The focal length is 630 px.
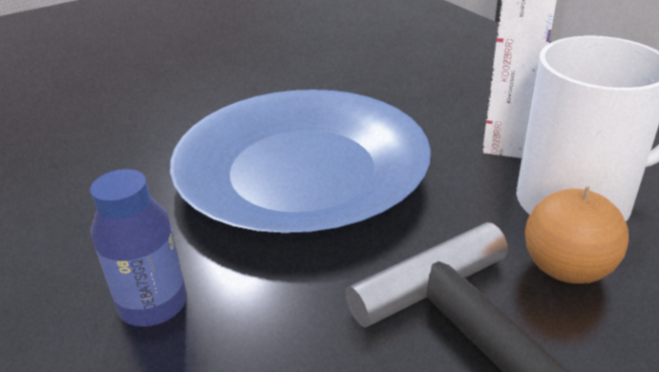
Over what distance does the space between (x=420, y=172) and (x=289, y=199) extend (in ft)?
0.336

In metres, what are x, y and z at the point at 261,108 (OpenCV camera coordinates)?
(-0.063, -0.071, 0.579)

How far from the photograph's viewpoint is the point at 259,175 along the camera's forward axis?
0.513m

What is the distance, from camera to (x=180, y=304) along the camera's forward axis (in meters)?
0.400

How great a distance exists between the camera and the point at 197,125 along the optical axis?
21.55 inches

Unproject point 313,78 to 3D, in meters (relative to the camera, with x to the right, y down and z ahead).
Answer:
(-0.017, -0.113, 0.662)

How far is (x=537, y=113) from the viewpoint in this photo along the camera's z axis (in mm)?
429

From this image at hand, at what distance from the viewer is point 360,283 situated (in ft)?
1.241

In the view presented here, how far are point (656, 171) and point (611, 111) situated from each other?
150 mm

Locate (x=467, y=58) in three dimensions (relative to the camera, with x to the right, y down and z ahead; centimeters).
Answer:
(15.1, -14.0, 68.8)

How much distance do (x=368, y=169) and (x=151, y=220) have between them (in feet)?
0.678

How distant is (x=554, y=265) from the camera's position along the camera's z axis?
1.262ft

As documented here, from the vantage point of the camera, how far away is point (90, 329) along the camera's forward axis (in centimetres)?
39.1

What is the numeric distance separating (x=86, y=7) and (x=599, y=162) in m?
0.718

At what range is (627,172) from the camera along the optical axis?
417 millimetres

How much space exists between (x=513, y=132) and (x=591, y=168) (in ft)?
0.353

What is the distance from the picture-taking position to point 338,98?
58.3cm

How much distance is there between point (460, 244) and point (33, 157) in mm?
381
